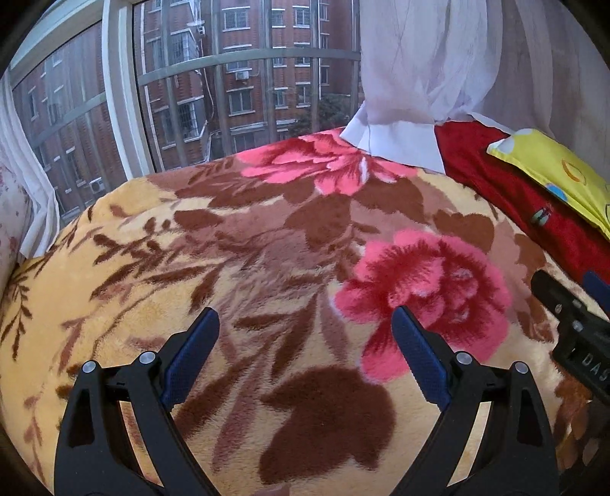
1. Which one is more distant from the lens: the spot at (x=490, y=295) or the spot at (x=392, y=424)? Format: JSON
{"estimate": "spot at (x=490, y=295)"}
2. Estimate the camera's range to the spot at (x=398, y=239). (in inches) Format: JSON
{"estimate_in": 9.8}
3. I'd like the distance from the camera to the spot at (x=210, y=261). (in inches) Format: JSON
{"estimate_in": 9.1}
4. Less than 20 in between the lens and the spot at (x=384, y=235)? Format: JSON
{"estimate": true}
